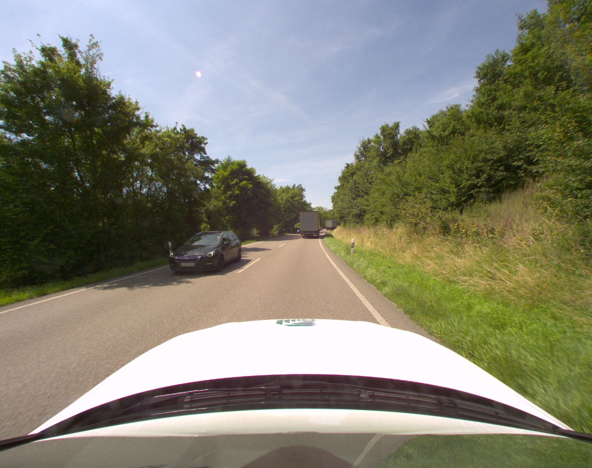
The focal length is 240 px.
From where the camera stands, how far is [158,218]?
15.6 meters

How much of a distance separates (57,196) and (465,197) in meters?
16.9

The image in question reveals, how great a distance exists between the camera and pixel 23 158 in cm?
804

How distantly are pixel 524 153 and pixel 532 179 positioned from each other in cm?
138

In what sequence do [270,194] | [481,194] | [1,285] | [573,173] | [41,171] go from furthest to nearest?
1. [270,194]
2. [481,194]
3. [41,171]
4. [1,285]
5. [573,173]

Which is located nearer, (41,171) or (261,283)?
(261,283)

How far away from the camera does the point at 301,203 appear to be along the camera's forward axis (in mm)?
62773

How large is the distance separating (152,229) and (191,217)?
17.1 feet

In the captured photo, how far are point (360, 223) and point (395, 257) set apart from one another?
73.8ft

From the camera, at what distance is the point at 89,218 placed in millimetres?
10133

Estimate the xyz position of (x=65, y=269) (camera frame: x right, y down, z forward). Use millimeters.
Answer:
(-8862, 1355, 9183)

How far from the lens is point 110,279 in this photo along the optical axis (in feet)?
26.1

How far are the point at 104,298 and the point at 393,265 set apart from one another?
8095 mm

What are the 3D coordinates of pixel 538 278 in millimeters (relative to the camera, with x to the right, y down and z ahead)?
(4289, 765, 4354)

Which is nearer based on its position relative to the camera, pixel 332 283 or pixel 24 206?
pixel 332 283

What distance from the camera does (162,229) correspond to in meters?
15.2

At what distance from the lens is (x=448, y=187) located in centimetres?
1240

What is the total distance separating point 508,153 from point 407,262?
7909mm

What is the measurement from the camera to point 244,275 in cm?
801

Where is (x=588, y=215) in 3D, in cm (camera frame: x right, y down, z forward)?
(691, -44, 581)

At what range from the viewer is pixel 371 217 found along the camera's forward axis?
25749 mm

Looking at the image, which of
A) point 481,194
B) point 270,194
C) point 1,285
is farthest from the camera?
point 270,194

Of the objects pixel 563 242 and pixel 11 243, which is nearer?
pixel 563 242
